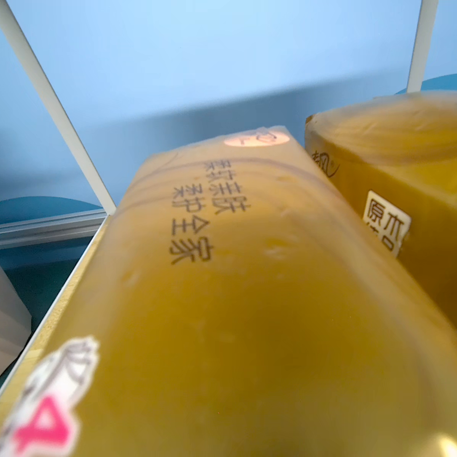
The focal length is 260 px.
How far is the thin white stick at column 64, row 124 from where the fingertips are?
About 21.7 cm.
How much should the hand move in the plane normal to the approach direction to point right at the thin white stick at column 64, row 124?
Left by 14.2 cm, then up by 7.5 cm.
